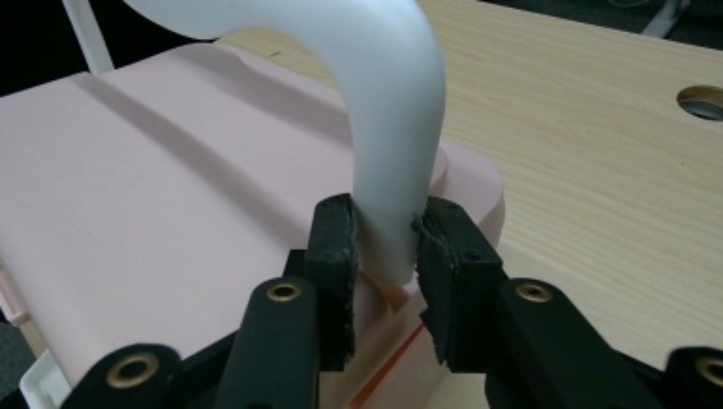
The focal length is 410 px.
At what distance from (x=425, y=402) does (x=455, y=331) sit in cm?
19.2

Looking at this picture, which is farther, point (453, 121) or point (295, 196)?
point (453, 121)

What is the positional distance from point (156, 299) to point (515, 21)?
515 millimetres

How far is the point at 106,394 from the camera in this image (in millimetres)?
50

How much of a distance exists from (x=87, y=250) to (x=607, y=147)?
1.235 feet

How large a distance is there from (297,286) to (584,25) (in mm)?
520

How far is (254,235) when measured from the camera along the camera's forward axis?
115 mm

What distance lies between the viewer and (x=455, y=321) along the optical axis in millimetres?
75

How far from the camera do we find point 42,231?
123mm

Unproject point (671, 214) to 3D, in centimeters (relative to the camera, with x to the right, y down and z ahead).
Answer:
(22.6, 0.8, 30.2)

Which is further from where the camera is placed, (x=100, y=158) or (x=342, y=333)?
(x=100, y=158)

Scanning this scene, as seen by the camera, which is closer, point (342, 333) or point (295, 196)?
point (342, 333)

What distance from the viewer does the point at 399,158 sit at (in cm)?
8.0

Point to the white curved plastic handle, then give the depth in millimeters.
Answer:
(367, 90), 74 millimeters

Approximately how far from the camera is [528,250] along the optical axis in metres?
0.301

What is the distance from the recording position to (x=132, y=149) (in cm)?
16.6

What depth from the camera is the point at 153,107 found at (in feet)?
0.622

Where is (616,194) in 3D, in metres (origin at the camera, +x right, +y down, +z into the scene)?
(0.198, -0.008, 0.320)
